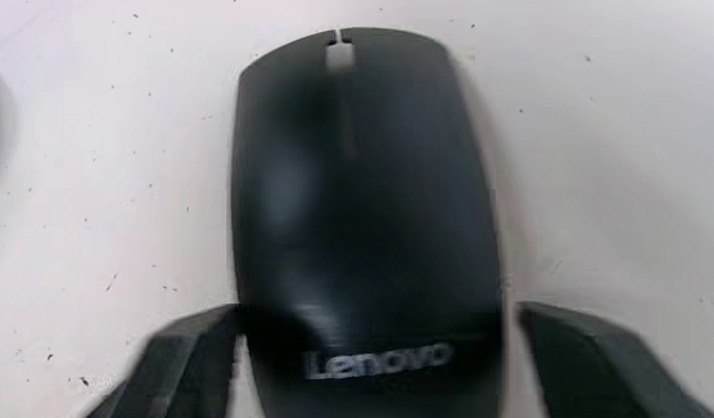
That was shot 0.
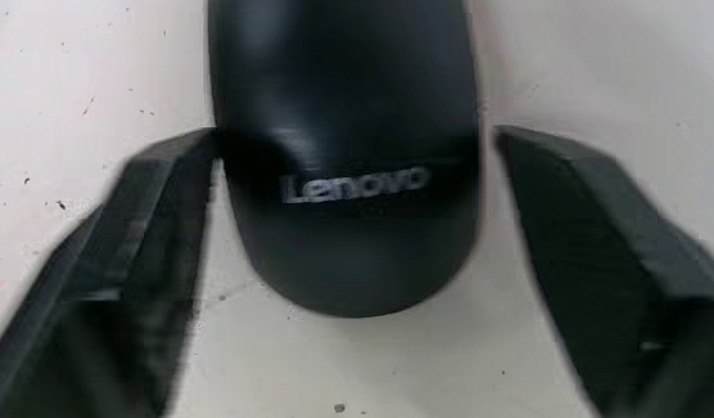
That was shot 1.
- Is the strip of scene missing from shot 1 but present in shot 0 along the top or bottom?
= top
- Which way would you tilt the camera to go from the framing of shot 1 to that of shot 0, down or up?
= up
